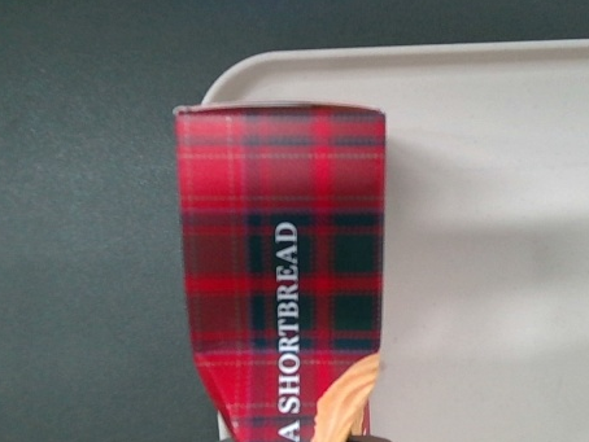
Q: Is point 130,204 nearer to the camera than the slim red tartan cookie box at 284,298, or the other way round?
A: the slim red tartan cookie box at 284,298
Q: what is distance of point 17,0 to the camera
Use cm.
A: 21.1 cm
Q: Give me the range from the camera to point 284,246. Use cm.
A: 9.9 cm
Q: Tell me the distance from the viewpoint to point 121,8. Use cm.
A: 20.9 cm
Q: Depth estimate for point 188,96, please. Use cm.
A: 21.0 cm
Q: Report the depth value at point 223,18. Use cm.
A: 20.8 cm
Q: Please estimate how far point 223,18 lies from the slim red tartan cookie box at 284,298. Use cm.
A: 14.7 cm
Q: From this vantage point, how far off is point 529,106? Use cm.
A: 20.4 cm
